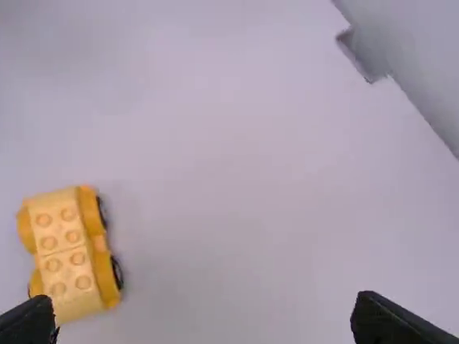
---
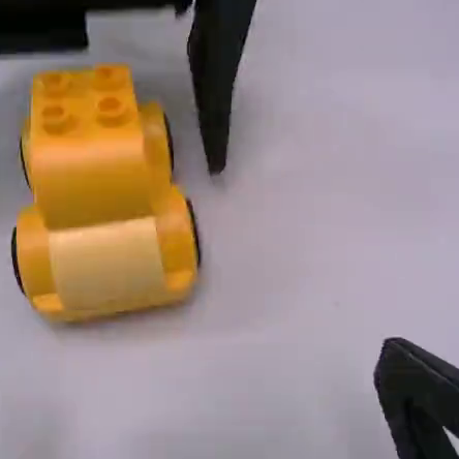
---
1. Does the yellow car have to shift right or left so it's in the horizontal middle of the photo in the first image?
Right
